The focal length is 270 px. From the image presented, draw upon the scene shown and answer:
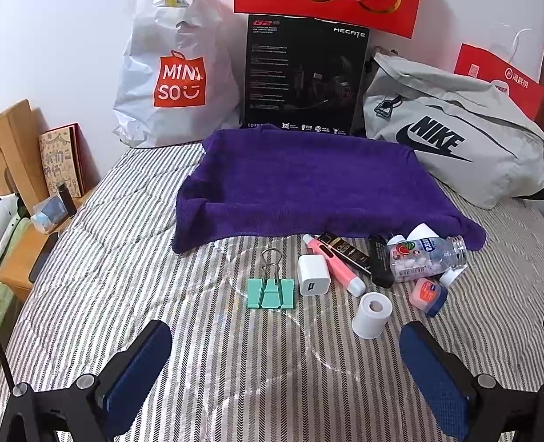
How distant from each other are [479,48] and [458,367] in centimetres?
62.6

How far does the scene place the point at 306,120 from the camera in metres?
0.497

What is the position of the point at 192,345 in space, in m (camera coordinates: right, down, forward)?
(-0.068, 0.101, 0.203)

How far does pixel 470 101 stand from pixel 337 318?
0.439m

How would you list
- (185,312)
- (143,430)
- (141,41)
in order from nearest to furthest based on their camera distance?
(143,430) < (185,312) < (141,41)

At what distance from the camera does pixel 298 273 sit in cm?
25.2

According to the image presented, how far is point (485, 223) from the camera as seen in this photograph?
1.141 feet

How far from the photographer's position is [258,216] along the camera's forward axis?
28.7 centimetres

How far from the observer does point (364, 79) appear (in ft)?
1.498

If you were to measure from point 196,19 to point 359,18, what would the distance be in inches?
10.32

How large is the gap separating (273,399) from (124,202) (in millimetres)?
317

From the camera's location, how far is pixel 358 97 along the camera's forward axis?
46.1 centimetres

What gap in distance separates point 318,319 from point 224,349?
0.281 ft

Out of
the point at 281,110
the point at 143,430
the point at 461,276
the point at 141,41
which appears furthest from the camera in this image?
the point at 281,110

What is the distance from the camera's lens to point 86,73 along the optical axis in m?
0.497

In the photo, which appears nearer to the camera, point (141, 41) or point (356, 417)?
point (356, 417)

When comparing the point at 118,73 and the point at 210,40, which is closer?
the point at 210,40

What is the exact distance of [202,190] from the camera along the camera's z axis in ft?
1.011

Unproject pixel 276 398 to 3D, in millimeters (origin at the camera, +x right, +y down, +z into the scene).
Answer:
(2, 132, 173)

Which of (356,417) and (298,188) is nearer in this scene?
(356,417)

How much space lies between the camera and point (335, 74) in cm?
43.2

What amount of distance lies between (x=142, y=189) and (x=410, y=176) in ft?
1.376

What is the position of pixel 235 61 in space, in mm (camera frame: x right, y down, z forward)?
(-70, -299, 446)
